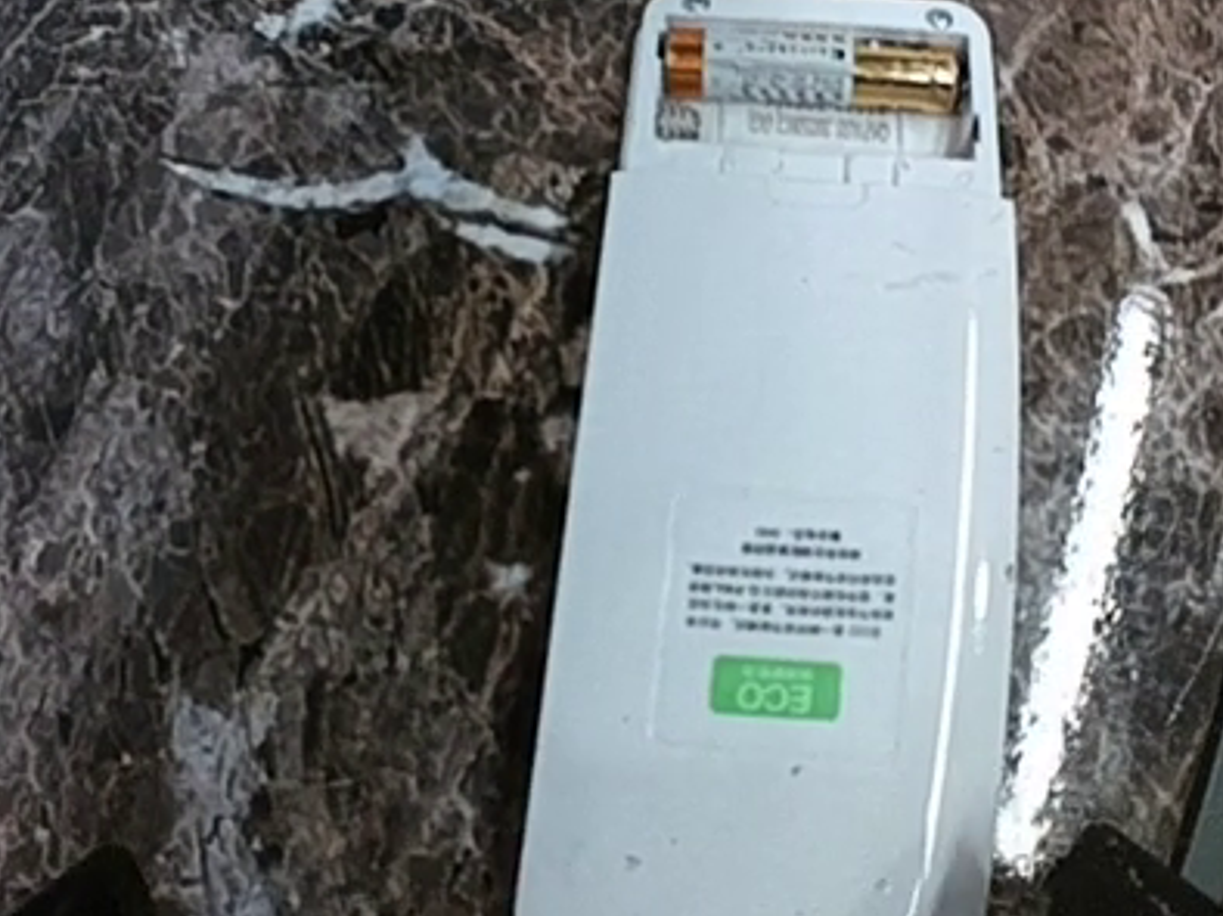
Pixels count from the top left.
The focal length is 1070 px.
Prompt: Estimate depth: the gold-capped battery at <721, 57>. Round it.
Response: 0.15 metres

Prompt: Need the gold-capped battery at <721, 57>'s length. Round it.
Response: 0.04 metres

